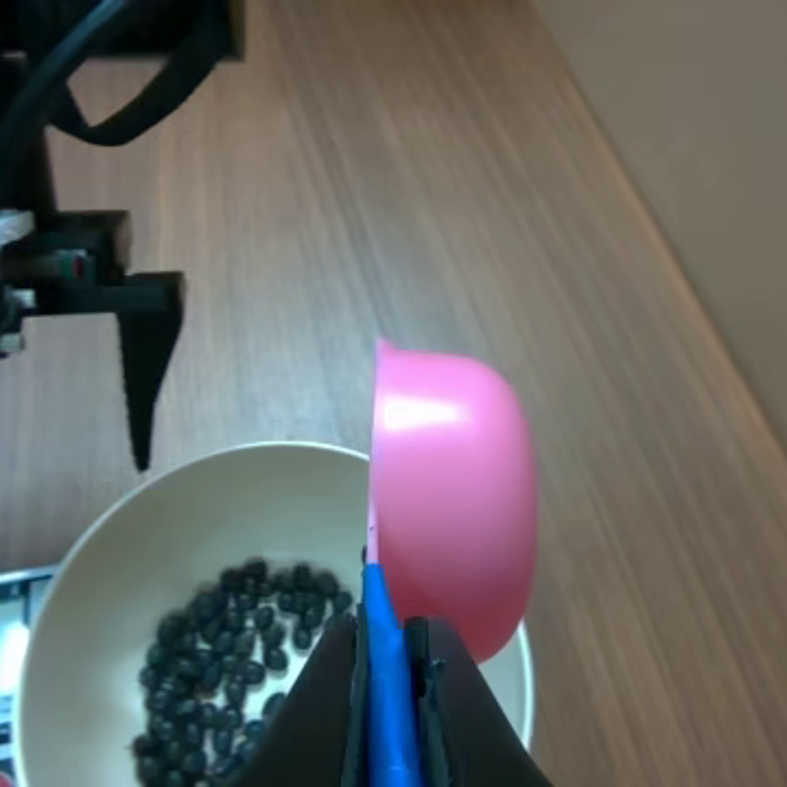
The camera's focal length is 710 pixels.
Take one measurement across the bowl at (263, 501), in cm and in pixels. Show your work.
True span: about 14.5 cm
Opposite edges: (14, 739), (350, 453)
Span in the image = sqrt((350 - 14)^2 + (739 - 453)^2) = 441 px
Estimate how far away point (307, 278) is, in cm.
47.0
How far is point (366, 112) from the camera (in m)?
0.584
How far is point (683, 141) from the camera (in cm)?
51.8
